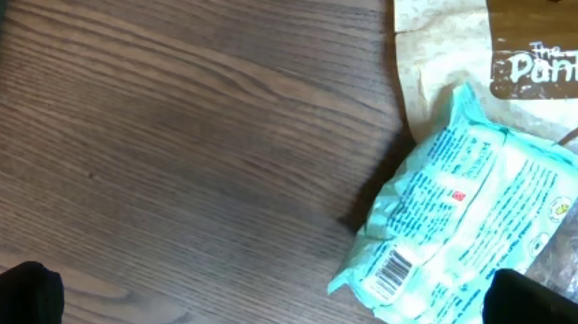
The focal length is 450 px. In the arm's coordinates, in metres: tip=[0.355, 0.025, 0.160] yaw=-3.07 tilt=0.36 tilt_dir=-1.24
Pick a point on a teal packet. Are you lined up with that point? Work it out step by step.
Teal packet: pixel (474, 201)
Where the gripper would land: (293, 158)
Gap right in the picture ≈ 0.087 m
Gap up in the picture ≈ -0.011 m
Picture right, in the arm's axes = (cos(yaw), sin(yaw)) = (cos(-3.07), sin(-3.07)) = (-0.997, -0.072)
Picture up, in the arm's axes = (-sin(yaw), cos(yaw)) = (0.072, -0.997)
Move = gap right · picture right + gap up · picture up = 0.087 · (-0.997, -0.072) + (-0.011) · (0.072, -0.997) = (-0.088, 0.005) m
New position = tip + move = (0.355, 0.025) + (-0.088, 0.005) = (0.267, 0.030) m
Distance to move = √((-0.088)² + 0.005²) = 0.088 m
Lined up (within 0.02 m)? 0.088 ≥ 0.02, so no
